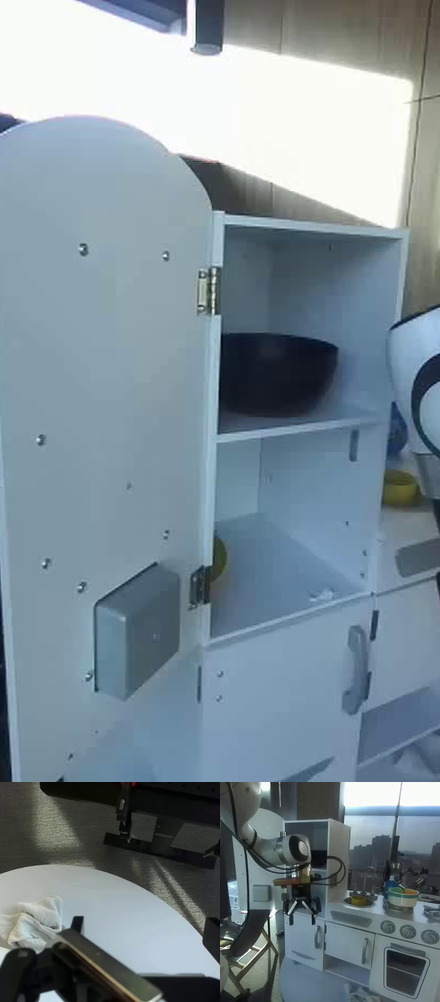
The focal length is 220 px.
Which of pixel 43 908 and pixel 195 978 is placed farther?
pixel 43 908

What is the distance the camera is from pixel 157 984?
0.076m

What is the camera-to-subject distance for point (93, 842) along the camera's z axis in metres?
1.297

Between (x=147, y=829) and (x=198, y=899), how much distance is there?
477mm

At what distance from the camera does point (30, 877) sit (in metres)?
0.599

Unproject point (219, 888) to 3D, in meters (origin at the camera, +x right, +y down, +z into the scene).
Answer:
(0.582, -0.020, 1.214)

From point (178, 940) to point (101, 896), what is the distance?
20.6cm

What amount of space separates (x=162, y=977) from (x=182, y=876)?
1211 millimetres

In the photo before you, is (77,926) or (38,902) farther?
(38,902)

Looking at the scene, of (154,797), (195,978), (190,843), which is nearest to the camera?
(195,978)

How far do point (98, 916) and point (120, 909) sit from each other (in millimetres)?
57

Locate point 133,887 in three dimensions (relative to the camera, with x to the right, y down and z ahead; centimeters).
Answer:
(5.6, -1.0, 54.3)

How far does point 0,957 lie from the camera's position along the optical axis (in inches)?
19.45

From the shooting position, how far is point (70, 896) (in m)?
0.574

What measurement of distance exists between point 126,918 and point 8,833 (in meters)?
1.145

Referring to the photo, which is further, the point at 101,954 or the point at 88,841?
the point at 88,841

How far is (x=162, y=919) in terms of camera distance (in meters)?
0.522

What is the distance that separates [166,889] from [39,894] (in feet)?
2.709

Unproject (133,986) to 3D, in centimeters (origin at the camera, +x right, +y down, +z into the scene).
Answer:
(0.8, 3.2, 7.7)

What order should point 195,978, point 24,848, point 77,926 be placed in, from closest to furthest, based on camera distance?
1. point 195,978
2. point 77,926
3. point 24,848

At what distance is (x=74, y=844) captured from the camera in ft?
4.303

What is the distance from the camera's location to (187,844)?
1.247 m

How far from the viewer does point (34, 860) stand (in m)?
1.344
